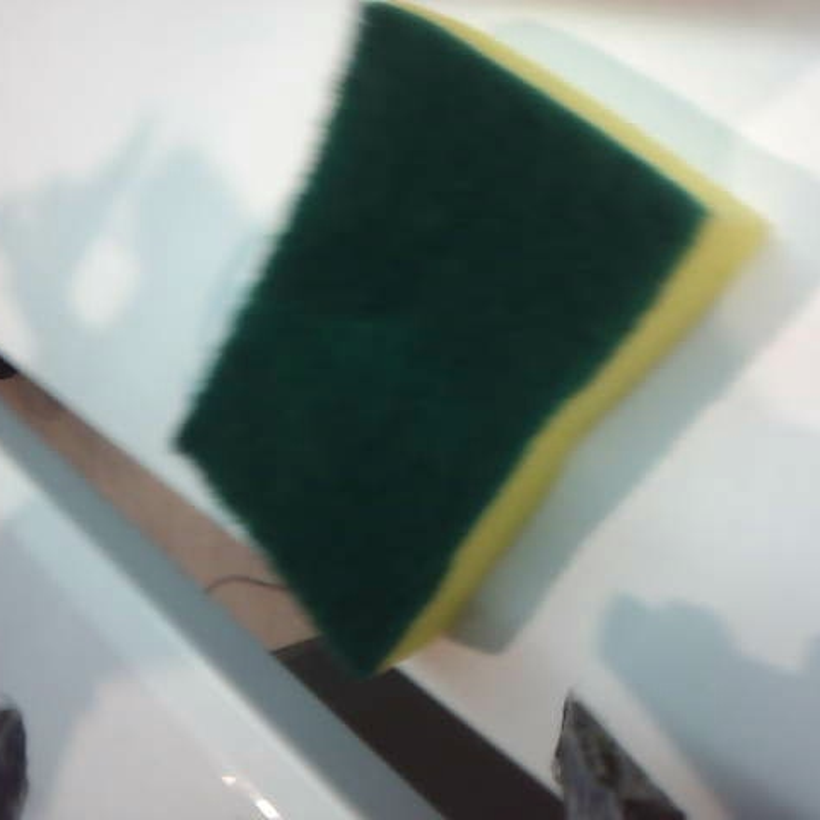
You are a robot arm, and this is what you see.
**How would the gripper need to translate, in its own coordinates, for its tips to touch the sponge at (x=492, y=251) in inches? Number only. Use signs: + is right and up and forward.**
(1.1, 1.5, 2.1)

